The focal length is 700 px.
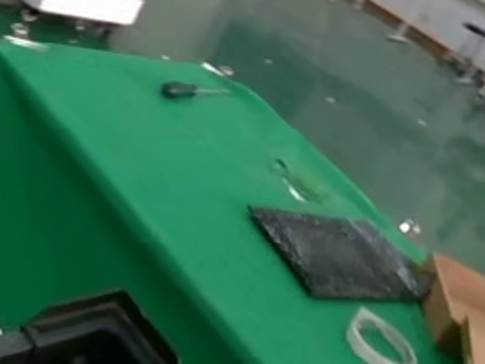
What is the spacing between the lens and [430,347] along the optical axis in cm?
100.6

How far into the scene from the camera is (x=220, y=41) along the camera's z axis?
4.437 metres

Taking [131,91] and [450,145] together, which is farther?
[450,145]

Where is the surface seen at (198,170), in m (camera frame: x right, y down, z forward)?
(-0.069, -0.019, 1.086)

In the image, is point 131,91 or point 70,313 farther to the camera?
point 131,91

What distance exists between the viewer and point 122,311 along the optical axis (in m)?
0.438

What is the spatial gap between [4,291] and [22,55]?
1.220 ft

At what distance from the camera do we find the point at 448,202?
4.114 m

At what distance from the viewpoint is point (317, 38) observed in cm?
588.1

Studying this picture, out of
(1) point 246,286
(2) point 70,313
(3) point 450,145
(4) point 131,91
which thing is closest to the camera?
(2) point 70,313

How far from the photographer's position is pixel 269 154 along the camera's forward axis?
127.9 cm

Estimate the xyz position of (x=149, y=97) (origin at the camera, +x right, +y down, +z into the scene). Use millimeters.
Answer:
(-165, -149, 1216)

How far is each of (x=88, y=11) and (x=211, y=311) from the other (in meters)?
2.622

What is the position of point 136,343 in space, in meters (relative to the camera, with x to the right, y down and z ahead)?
(-0.065, 0.096, 0.428)

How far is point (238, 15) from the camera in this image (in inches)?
206.39

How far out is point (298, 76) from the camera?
4703mm

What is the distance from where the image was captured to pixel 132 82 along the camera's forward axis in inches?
48.44

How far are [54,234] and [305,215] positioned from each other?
0.392 m

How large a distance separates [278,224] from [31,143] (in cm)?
38.5

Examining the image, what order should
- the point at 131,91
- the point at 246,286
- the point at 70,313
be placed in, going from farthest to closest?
the point at 131,91 > the point at 246,286 > the point at 70,313

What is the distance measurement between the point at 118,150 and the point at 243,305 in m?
0.299

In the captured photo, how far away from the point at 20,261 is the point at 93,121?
0.234 metres
